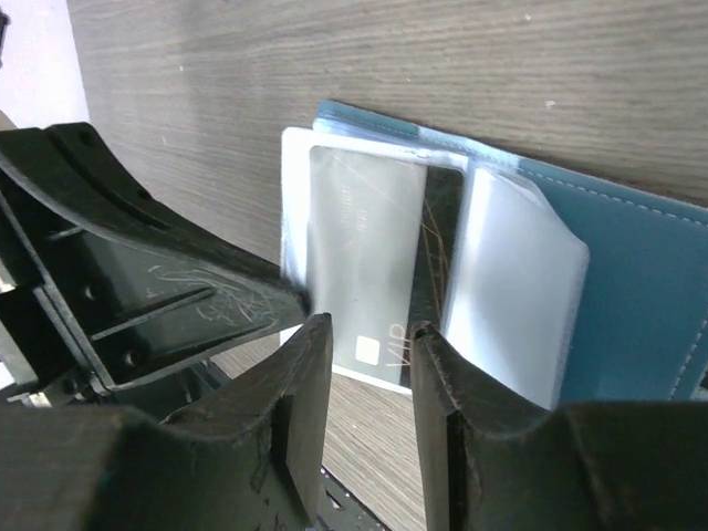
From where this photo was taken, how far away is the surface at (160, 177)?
38.3cm.
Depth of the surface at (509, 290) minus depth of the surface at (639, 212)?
2.7cm.
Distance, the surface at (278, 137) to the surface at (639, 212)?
16.9cm.
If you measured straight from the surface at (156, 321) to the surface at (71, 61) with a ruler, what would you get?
46.2cm.
